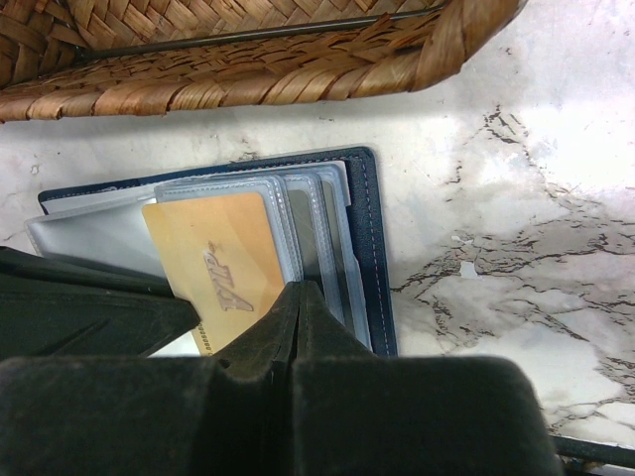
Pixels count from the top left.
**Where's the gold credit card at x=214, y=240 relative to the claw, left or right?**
Left.

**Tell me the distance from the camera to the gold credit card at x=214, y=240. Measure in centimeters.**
15.5 cm.

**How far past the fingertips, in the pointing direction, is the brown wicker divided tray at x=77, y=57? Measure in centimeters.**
7.0 cm.

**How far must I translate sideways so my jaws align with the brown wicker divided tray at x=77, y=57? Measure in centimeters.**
8.8 cm left.

